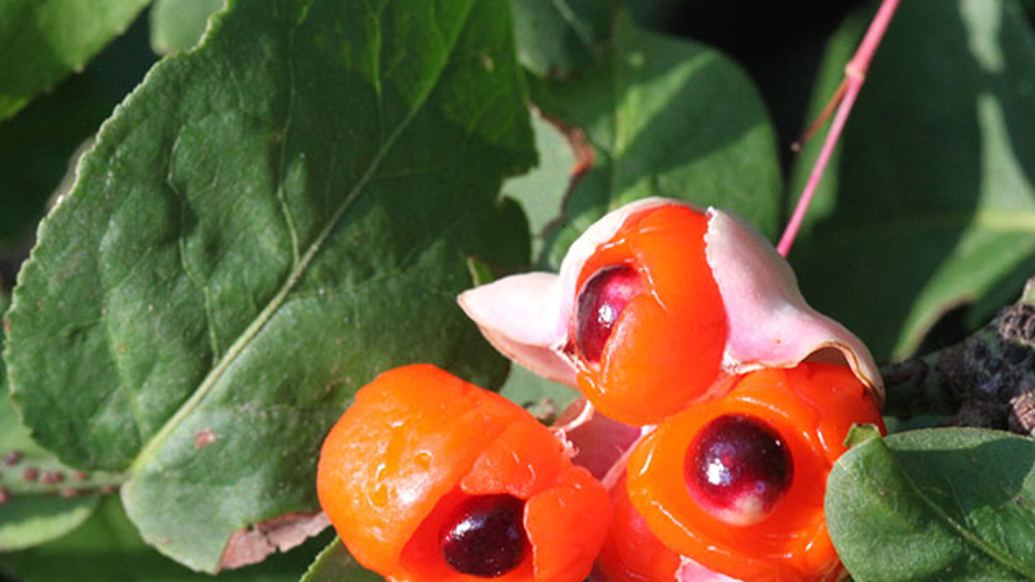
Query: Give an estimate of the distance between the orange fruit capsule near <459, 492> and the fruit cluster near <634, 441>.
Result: 0.006 m
